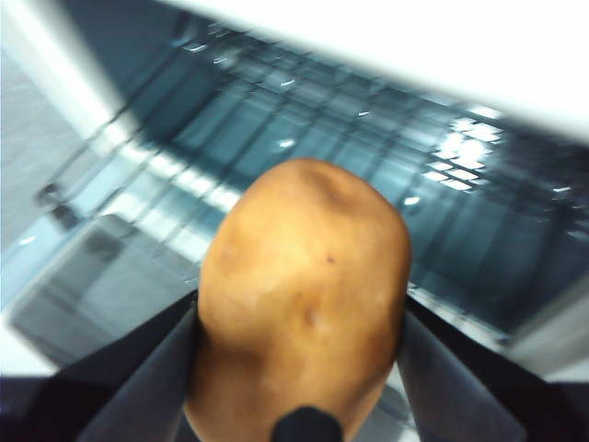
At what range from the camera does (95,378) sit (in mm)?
76

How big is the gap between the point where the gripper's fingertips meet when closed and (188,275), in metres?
0.17

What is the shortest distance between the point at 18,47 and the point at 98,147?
0.08m

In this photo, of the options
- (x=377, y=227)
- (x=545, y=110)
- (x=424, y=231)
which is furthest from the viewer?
(x=424, y=231)

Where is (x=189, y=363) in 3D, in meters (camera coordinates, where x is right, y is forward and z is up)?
(-0.030, 0.111, -0.038)

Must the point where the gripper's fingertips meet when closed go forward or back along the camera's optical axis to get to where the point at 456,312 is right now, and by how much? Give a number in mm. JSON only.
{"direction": "forward", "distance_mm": 66}

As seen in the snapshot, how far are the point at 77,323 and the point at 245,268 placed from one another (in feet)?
0.77

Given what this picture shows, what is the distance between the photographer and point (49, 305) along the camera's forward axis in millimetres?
284

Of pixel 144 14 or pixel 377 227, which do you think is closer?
pixel 377 227

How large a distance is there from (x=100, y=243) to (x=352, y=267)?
259mm

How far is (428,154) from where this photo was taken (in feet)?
0.89

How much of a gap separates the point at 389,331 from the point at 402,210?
173 millimetres

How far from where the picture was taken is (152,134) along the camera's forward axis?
11.52 inches

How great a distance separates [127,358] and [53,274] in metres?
0.25

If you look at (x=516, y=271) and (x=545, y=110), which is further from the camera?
(x=516, y=271)

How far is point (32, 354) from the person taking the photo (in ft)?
0.88

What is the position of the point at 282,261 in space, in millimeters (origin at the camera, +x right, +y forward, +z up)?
(-4, 91, -9)

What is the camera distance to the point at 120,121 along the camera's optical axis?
0.880 feet

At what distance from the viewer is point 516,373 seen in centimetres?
8.5

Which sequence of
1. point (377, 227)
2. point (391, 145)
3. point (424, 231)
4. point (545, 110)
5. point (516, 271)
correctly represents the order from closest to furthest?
point (545, 110)
point (377, 227)
point (516, 271)
point (424, 231)
point (391, 145)

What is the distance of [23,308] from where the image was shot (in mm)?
285

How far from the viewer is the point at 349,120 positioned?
290 millimetres

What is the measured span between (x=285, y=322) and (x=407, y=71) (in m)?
0.06

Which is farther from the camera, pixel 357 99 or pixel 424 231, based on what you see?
pixel 357 99

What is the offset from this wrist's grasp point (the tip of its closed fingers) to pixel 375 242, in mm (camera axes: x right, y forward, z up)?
(18, -35, 20)

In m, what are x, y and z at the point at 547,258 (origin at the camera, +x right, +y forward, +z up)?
(0.139, 0.236, -0.022)

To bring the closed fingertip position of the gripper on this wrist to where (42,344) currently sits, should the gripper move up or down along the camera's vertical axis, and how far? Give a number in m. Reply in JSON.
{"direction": "down", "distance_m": 0.055}
